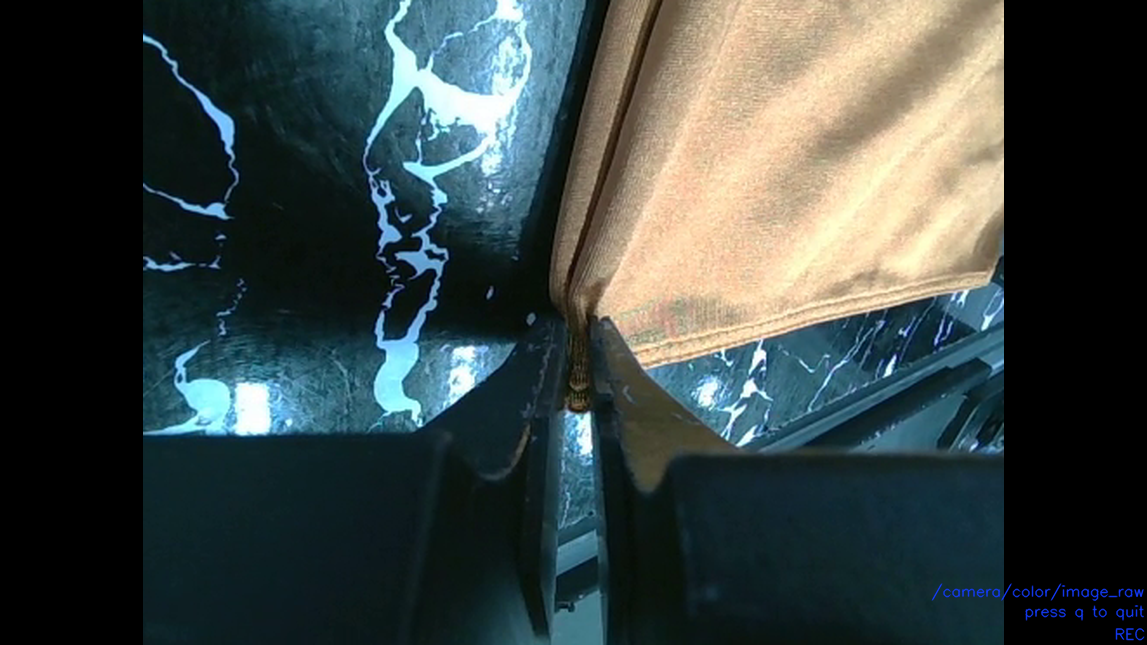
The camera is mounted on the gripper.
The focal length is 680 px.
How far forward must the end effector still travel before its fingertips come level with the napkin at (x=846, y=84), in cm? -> 6 centimeters
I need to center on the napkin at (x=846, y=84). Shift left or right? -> right
